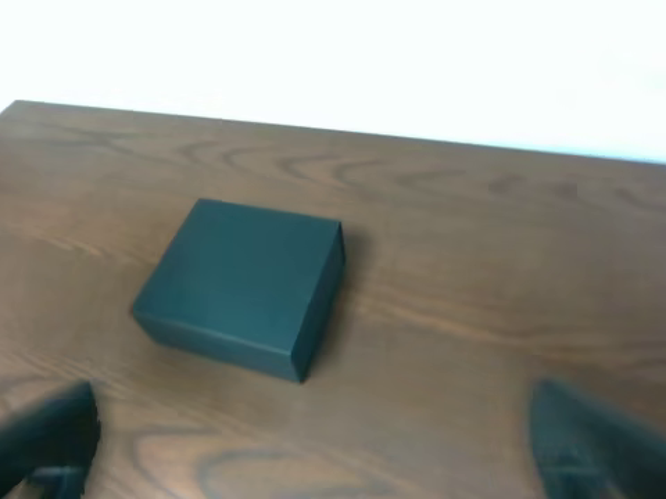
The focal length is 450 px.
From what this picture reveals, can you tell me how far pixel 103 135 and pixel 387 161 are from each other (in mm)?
571

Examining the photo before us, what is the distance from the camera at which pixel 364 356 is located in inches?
20.96

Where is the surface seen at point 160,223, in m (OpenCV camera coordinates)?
(-0.275, -0.041, 0.700)

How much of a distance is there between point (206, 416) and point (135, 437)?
3.26 inches

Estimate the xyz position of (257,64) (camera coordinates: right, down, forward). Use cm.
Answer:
(-13.3, -32.3, 77.5)

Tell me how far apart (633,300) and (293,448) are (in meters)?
0.429

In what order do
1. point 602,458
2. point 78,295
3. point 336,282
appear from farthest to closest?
point 78,295, point 336,282, point 602,458

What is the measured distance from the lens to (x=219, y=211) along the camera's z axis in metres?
0.585

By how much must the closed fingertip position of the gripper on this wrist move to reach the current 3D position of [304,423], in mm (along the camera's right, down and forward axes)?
(-26, 156, 395)

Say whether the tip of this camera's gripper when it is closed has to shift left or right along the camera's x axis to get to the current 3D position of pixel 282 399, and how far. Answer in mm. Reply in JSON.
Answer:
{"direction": "left", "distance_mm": 52}

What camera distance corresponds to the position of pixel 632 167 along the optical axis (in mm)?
683

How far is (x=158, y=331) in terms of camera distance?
519mm

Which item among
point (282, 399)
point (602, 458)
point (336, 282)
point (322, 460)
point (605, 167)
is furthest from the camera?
point (605, 167)

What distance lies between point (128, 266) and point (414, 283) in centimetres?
41.3

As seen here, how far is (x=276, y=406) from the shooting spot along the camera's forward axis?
0.503 m

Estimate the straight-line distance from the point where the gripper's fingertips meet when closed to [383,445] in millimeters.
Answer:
416

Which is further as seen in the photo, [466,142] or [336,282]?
[466,142]

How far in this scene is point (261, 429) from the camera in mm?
489

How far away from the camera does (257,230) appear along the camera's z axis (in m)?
0.556

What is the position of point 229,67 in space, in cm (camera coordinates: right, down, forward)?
(-18.6, -32.7, 79.4)

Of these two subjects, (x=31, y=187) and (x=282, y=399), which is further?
(x=31, y=187)

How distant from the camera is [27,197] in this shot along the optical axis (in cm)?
77.6

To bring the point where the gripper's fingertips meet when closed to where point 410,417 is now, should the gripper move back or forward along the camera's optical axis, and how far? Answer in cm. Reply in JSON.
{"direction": "forward", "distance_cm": 39.0}

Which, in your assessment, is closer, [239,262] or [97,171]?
[239,262]

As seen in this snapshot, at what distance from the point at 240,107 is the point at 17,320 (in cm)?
52.3

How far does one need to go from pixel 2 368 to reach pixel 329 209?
0.496m

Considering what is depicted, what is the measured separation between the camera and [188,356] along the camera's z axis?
550 millimetres
